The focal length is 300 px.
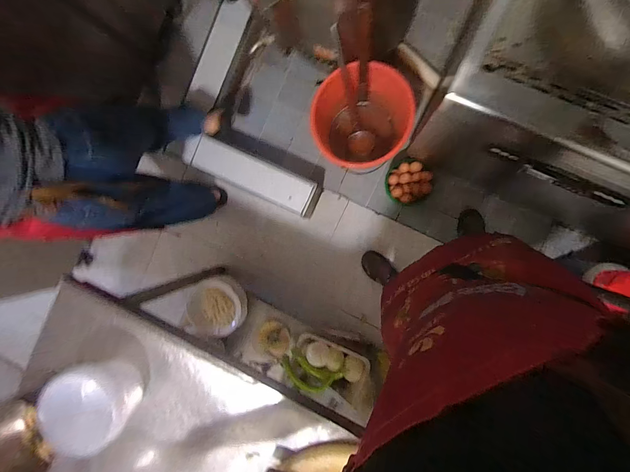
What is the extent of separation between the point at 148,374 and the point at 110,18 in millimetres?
1204

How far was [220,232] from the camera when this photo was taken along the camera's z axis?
57.11 inches

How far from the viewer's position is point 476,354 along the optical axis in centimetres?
37.6

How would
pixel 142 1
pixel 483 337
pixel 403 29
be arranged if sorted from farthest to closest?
1. pixel 403 29
2. pixel 142 1
3. pixel 483 337

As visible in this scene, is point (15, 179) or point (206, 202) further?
point (206, 202)

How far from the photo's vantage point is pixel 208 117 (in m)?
1.17

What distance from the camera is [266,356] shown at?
1.23 metres

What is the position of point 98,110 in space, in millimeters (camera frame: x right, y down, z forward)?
(-502, -292, 700)

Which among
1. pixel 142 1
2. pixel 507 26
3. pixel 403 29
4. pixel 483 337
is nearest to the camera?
pixel 483 337

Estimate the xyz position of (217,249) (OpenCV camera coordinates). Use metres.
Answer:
(-0.477, 0.066, 1.465)

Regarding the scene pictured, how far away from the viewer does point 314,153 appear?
1.37m

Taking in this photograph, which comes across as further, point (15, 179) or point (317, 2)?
point (317, 2)

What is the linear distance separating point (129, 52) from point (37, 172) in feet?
2.81

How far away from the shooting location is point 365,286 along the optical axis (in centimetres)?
138.9

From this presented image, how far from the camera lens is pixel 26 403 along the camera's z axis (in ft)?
2.27

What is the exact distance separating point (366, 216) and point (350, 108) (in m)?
0.47

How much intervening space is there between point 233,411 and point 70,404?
1.085 ft

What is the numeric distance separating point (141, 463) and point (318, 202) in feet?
3.46

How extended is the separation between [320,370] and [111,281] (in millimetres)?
1143

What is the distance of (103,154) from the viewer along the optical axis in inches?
28.39

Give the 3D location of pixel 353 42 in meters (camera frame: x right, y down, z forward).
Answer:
(0.128, -0.638, 0.992)

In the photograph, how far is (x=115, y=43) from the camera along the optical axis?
112.4cm

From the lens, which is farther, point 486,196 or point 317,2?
point 486,196
